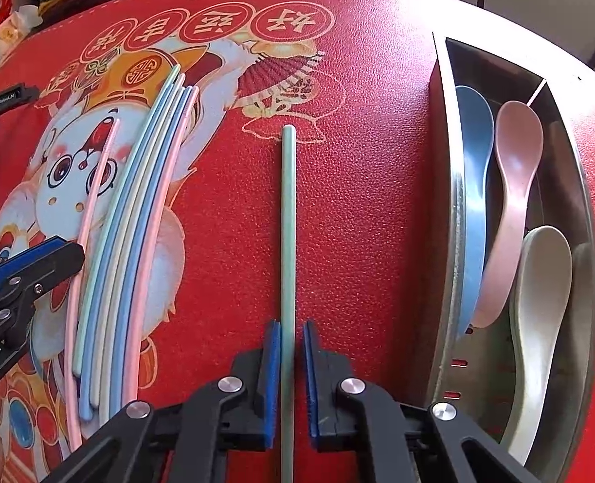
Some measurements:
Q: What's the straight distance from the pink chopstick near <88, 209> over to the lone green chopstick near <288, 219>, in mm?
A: Estimated: 133 mm.
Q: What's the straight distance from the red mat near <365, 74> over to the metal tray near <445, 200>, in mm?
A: Estimated: 122 mm.
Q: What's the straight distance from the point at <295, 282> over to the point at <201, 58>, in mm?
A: Estimated: 194 mm.
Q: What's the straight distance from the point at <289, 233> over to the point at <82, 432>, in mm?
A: Estimated: 170 mm.
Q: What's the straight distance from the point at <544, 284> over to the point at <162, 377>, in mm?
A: Estimated: 197 mm.
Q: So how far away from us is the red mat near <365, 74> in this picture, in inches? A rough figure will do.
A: I'd estimate 7 in.
